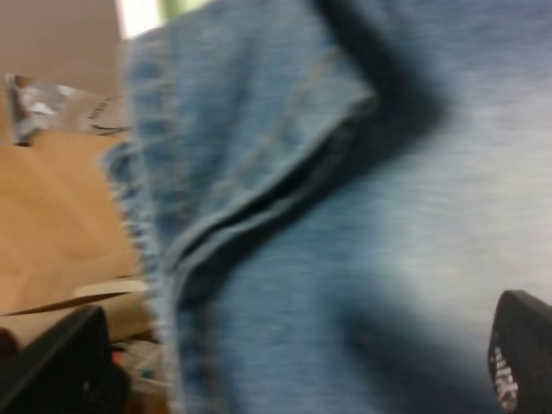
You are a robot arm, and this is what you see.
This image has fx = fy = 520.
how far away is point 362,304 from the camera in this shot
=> ~20.4 cm
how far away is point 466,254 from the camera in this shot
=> ~18.6 cm
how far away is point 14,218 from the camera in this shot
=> ~138.6 cm
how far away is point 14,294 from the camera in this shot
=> ~137.6 cm
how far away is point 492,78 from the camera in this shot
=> ~18.3 cm
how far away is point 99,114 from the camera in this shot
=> ~117.1 cm
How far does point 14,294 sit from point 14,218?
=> ~19.7 cm
